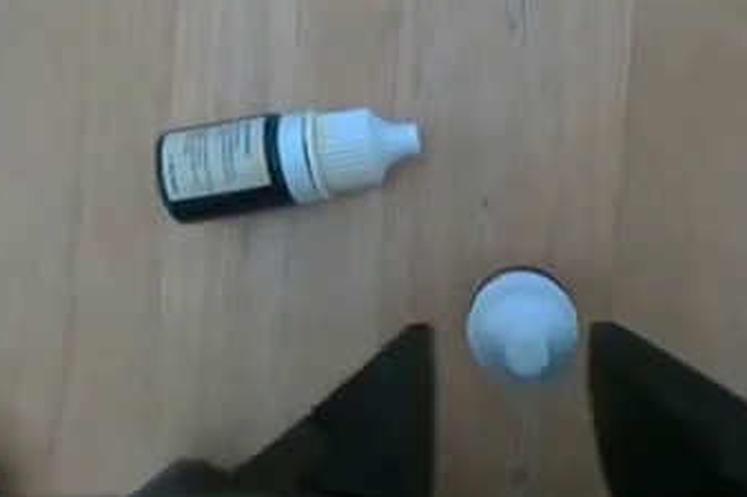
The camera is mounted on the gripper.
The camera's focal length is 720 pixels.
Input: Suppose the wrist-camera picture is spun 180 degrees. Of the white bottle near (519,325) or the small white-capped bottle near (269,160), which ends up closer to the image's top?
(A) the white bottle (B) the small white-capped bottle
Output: A
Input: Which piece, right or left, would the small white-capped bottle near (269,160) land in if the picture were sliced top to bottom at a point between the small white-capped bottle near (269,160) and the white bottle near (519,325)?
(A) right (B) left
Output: B
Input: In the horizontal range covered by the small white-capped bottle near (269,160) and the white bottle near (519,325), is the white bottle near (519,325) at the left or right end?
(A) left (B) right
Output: B
